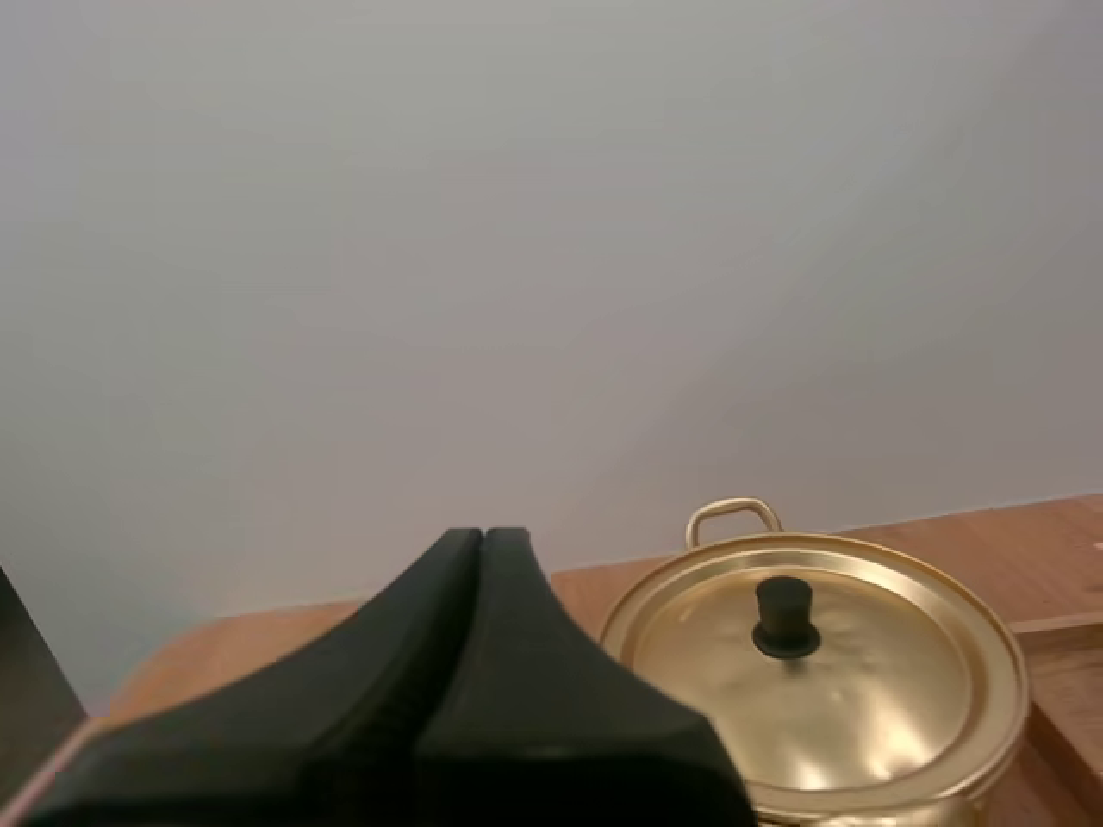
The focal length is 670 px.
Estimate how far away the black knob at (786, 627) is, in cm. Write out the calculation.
Real size ≈ 3.3 cm
Edge pixels: (786, 578), (786, 659)
Size in the image = 659 − 578 = 81 px
Depth = focal length × real size / size in the image = 670 × 3.3 / 81 = 27.3 cm
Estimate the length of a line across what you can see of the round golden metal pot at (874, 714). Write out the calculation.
Real size ≈ 17.0 cm
Edge pixels: (624, 595), (1008, 765)
Size in the image = √((1008 − 624)² + (765 − 595)²) = 420 px
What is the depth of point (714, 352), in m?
0.45
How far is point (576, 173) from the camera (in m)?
0.41
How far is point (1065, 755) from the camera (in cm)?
27.7
